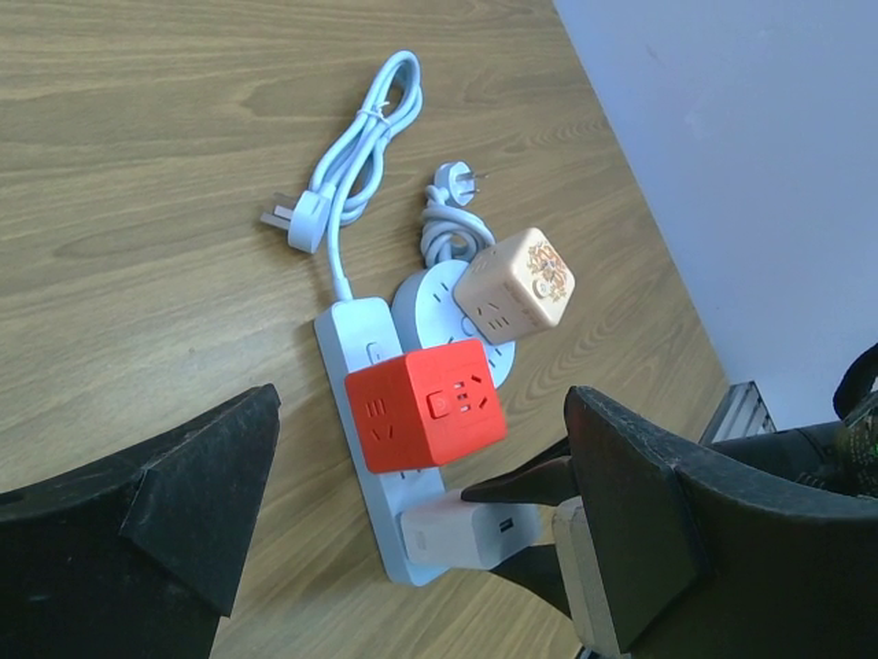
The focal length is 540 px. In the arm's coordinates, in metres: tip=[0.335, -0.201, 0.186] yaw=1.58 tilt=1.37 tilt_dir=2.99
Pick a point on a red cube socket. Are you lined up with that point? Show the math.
Red cube socket: pixel (425, 405)
Where the gripper would land if it went straight down: (212, 480)
Error right in the picture: about 0.071 m
Error up in the picture: about 0.033 m
Picture right, in the arm's axes = (cos(yaw), sin(yaw)) = (cos(1.58), sin(1.58)) = (-0.009, 1.000)
Picture up, in the arm's axes = (-sin(yaw), cos(yaw)) = (-1.000, -0.009)
Move = error right * picture right + error up * picture up = 0.071 * (-0.009, 1.000) + 0.033 * (-1.000, -0.009) = (-0.034, 0.071) m
New position = tip + move = (0.335, -0.201) + (-0.034, 0.071) = (0.301, -0.130) m
Length of the move = sqrt((-0.034)^2 + 0.071^2) = 0.079 m
Lined up (within 0.02 m)? 0.079 >= 0.02, so no
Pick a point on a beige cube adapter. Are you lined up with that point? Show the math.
Beige cube adapter: pixel (513, 291)
Where the gripper would land if it went straight down: (212, 480)
Error right in the picture: about 0.145 m
Error up in the picture: about 0.126 m
Picture right, in the arm's axes = (cos(yaw), sin(yaw)) = (cos(1.58), sin(1.58)) = (-0.009, 1.000)
Picture up, in the arm's axes = (-sin(yaw), cos(yaw)) = (-1.000, -0.009)
Move = error right * picture right + error up * picture up = 0.145 * (-0.009, 1.000) + 0.126 * (-1.000, -0.009) = (-0.127, 0.144) m
New position = tip + move = (0.335, -0.201) + (-0.127, 0.144) = (0.208, -0.057) m
Length of the move = sqrt((-0.127)^2 + 0.144^2) = 0.192 m
Lined up (within 0.02 m)? 0.192 >= 0.02, so no
